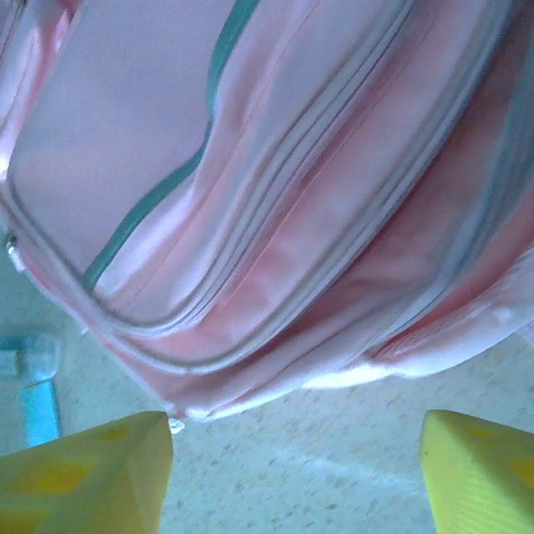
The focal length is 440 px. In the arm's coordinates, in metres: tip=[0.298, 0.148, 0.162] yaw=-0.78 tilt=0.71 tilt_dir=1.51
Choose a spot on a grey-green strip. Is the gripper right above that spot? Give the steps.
Grey-green strip: at (238, 25)
Going straight down, the gripper lands at: (414, 365)
Gap right in the picture ≈ -0.047 m
Gap up in the picture ≈ 0.132 m
Picture right, in the arm's axes = (cos(yaw), sin(yaw)) = (cos(-0.78), sin(-0.78)) = (0.711, -0.703)
Picture up, in the arm's axes = (-sin(yaw), cos(yaw)) = (0.703, 0.711)
Move = gap right × picture right + gap up × picture up = -0.047 × (0.711, -0.703) + 0.132 × (0.703, 0.711) = (0.059, 0.127) m
New position = tip + move = (0.298, 0.148) + (0.059, 0.127) = (0.357, 0.275) m
Distance to move = √(0.059² + 0.127²) = 0.140 m
Lined up (within 0.02 m)? 0.140 ≥ 0.02, so no
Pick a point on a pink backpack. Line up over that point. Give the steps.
Pink backpack: at (278, 197)
Going straight down, the gripper lands at: (414, 365)
Gap right in the picture ≈ -0.039 m
Gap up in the picture ≈ 0.067 m
Picture right, in the arm's axes = (cos(yaw), sin(yaw)) = (cos(-0.78), sin(-0.78)) = (0.711, -0.703)
Picture up, in the arm's axes = (-sin(yaw), cos(yaw)) = (0.703, 0.711)
Move = gap right × picture right + gap up × picture up = -0.039 × (0.711, -0.703) + 0.067 × (0.703, 0.711) = (0.019, 0.075) m
New position = tip + move = (0.298, 0.148) + (0.019, 0.075) = (0.317, 0.223) m
Distance to move = √(0.019² + 0.075²) = 0.077 m
Lined up to begin with (within 0.02 m)? 0.077 ≥ 0.02, so no
